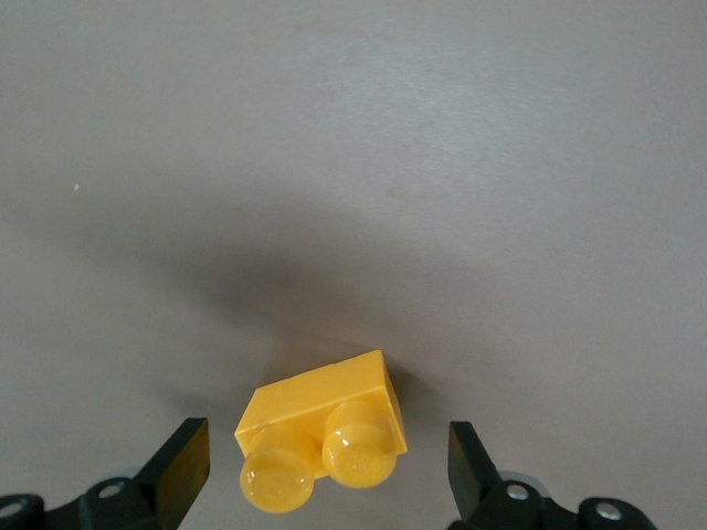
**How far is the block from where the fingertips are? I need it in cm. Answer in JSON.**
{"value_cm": 2.0}

